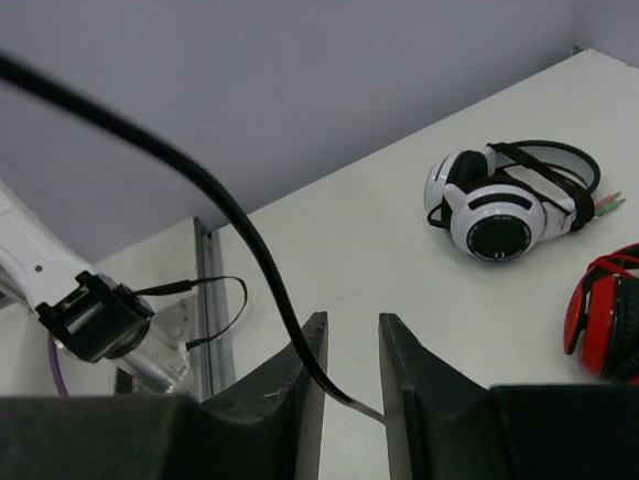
Side to side, the width of the headphones seen at (496, 217) is about 17.5 cm.
From the viewpoint of this photo, the headphones seen at (496, 217) is 43.6 cm away.
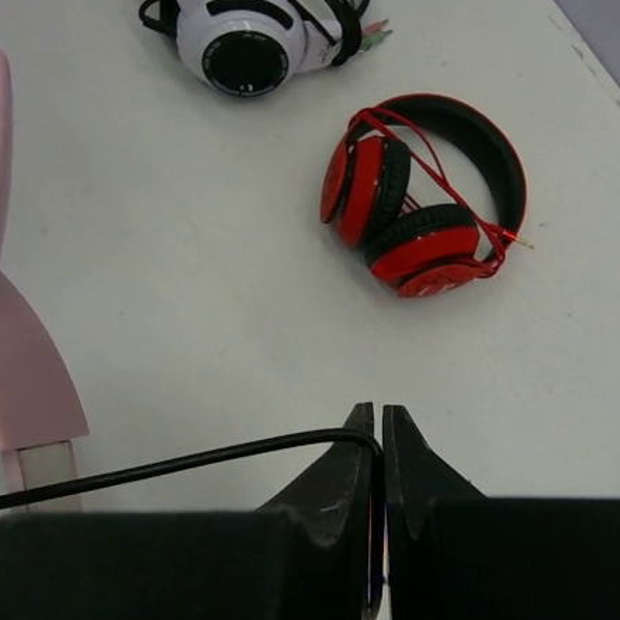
From the viewpoint of this photo, the headphones seen at (415, 248) is 38.8 cm away.
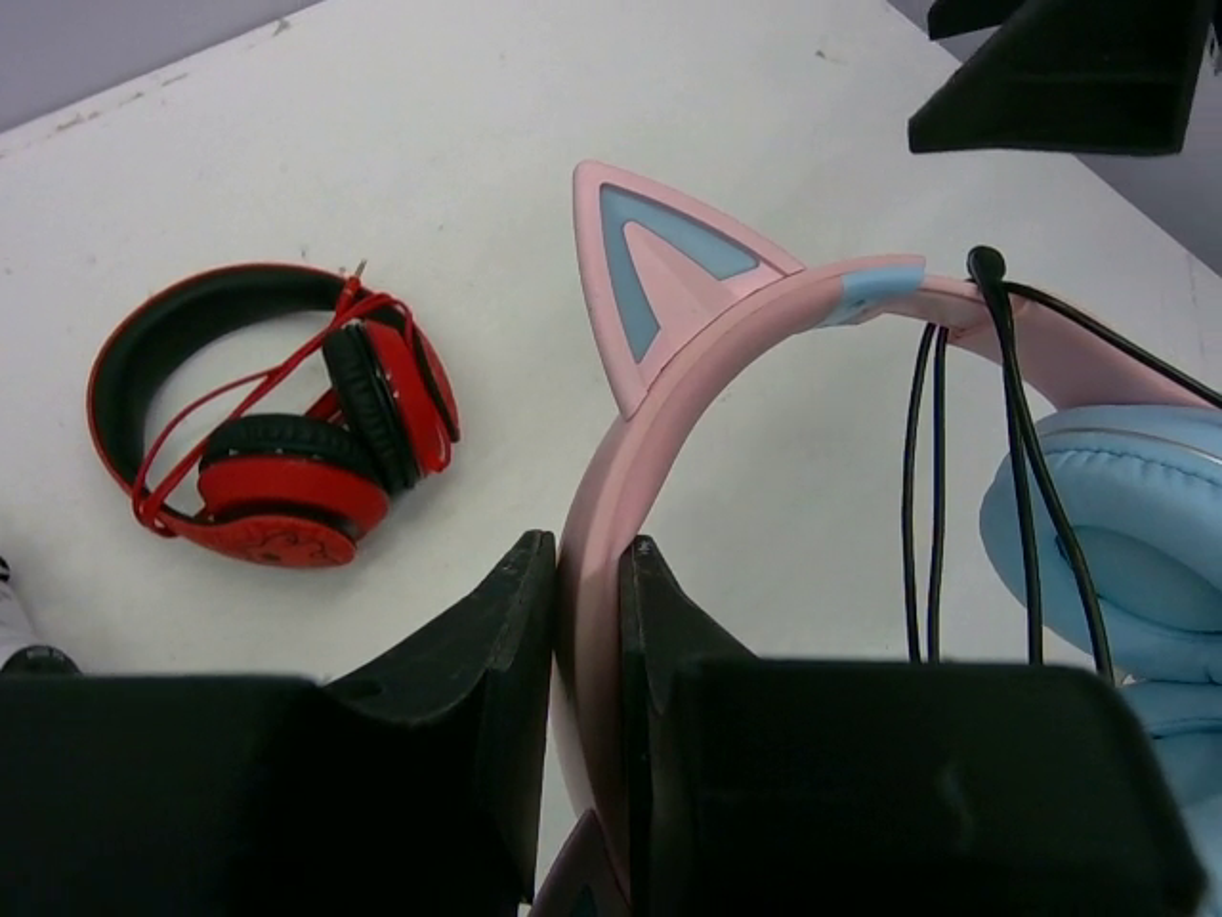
From the viewpoint of this photo, the pink headband seen at (694, 295) is 14.6 cm away.
